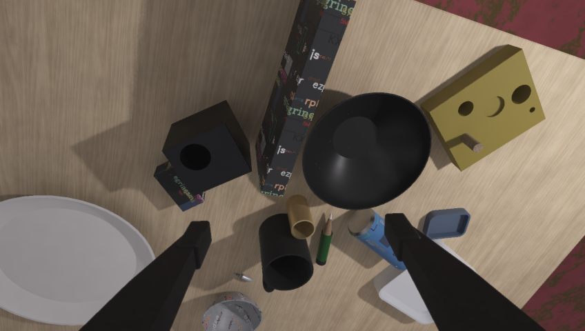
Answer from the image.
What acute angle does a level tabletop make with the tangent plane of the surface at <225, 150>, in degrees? approx. 0 degrees
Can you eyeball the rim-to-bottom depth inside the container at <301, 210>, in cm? approx. 5.8 cm
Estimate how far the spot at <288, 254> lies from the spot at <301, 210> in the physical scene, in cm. approx. 6.6 cm
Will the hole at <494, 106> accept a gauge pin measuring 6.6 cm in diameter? nope
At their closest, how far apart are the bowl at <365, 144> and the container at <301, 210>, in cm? approx. 3.4 cm
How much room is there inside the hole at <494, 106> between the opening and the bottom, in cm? approx. 0.5 cm
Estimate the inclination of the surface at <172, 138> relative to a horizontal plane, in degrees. approx. 90 degrees
